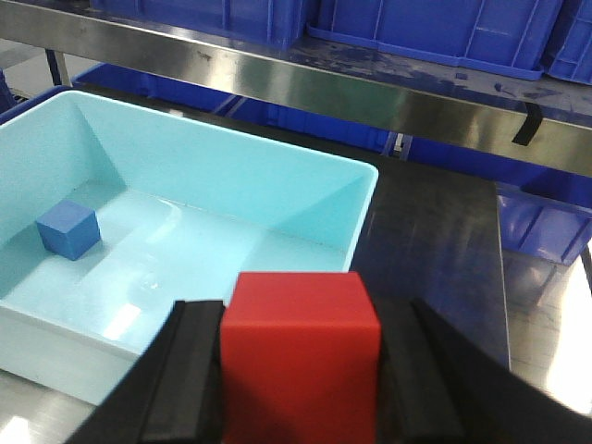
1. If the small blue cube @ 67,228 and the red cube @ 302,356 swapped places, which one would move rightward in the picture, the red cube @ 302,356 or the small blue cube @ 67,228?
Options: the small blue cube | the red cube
the small blue cube
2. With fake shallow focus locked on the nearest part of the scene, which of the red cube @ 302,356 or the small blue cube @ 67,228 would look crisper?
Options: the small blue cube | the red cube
the red cube
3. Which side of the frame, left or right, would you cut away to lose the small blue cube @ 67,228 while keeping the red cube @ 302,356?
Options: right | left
left
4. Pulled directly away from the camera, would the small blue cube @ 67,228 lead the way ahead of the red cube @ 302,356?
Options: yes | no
yes
